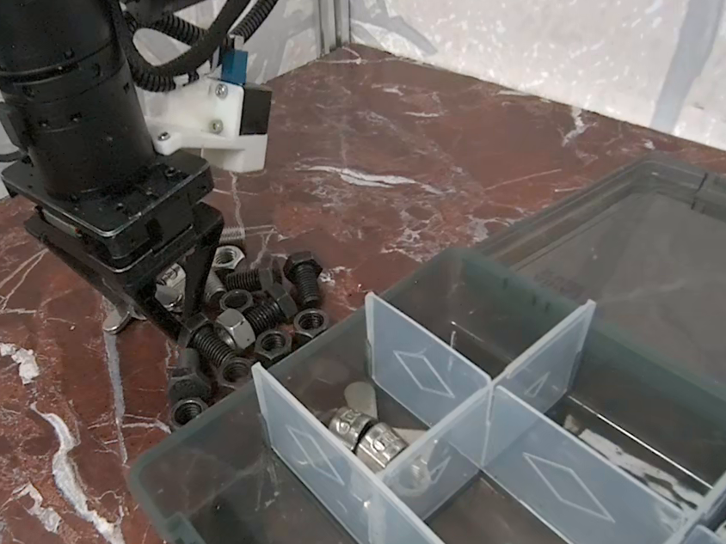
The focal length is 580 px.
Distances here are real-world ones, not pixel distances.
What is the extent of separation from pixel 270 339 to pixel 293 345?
0.014 metres

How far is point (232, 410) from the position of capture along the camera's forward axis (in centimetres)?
24.2

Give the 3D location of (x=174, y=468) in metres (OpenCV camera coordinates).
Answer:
(-0.079, 0.077, 0.227)

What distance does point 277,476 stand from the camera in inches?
10.25

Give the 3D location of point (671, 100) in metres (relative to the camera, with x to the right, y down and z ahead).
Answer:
(0.236, -0.122, 0.524)

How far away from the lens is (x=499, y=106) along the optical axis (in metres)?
0.553

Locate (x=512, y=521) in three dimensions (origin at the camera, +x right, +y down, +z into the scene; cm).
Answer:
(6.0, 9.8, 24.7)

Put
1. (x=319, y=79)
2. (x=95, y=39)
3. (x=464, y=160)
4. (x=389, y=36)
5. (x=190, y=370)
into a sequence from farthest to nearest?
(x=389, y=36), (x=319, y=79), (x=464, y=160), (x=190, y=370), (x=95, y=39)

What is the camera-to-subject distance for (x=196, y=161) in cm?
28.2

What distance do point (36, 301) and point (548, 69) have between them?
0.480 meters

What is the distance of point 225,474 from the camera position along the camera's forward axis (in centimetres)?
25.0

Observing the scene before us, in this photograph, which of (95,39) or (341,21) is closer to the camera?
(95,39)

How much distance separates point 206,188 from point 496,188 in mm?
241

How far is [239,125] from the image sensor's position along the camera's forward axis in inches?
12.87

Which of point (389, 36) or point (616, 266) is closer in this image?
point (616, 266)

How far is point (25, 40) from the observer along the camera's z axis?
0.693 feet

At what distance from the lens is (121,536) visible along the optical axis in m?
0.241

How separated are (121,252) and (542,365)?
0.611 ft

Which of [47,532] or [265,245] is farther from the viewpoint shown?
[265,245]

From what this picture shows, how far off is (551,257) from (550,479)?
17.4 centimetres

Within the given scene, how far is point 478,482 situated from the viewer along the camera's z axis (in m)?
0.259

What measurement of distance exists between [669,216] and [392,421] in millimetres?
241

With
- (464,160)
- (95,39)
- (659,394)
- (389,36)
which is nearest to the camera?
(95,39)
